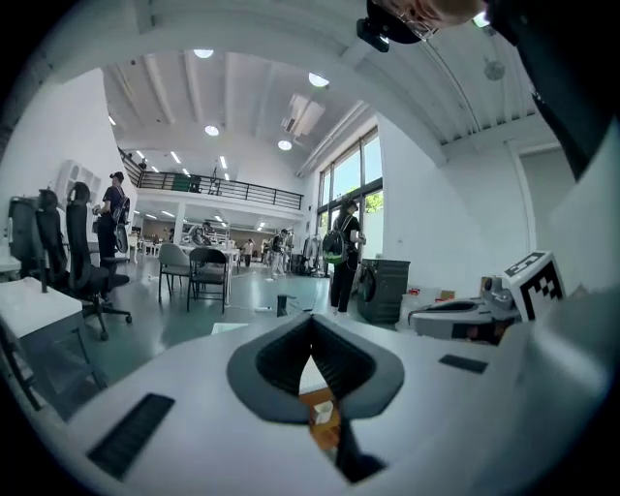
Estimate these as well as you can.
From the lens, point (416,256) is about 7 feet away.
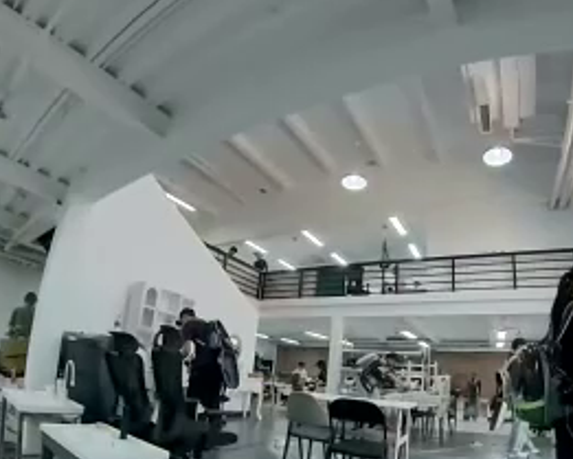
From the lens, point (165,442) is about 6 feet away.
